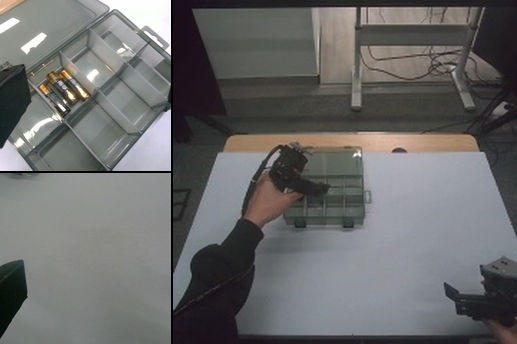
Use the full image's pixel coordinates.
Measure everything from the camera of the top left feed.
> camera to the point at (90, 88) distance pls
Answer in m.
Its depth is about 0.179 m.
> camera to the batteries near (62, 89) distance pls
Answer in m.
Its depth is about 0.193 m.
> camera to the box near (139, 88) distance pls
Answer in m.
Its depth is about 0.195 m.
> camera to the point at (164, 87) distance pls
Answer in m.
Its depth is about 0.217 m.
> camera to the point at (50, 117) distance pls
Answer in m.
Its depth is about 0.194 m.
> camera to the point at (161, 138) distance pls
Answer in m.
Its depth is about 0.194 m.
